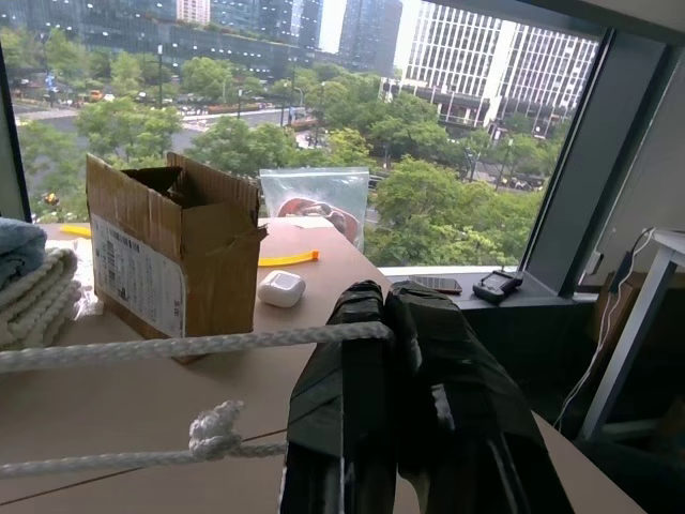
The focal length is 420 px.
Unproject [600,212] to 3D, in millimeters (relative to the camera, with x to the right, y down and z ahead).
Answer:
(692, -121, 1094)

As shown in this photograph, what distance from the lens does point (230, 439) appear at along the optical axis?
73 mm

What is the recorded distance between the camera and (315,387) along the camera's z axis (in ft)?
0.209

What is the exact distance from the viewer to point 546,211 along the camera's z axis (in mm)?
1214

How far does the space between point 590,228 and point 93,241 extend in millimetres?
1158

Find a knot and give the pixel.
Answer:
(213,431)

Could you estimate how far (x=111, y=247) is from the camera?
14.75 inches

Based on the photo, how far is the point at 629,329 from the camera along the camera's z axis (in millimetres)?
1082

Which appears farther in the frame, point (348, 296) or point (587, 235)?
point (587, 235)

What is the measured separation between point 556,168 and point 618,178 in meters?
0.166

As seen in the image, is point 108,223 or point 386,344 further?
point 108,223

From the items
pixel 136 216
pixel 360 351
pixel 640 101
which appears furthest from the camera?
pixel 640 101

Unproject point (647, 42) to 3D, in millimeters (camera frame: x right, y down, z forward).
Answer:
(702, -491, 942)

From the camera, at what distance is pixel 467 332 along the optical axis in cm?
7.2

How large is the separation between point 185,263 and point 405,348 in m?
0.288

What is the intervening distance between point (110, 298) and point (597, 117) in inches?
46.20

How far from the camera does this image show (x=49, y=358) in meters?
0.075

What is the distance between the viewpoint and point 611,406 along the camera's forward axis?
44.96 inches
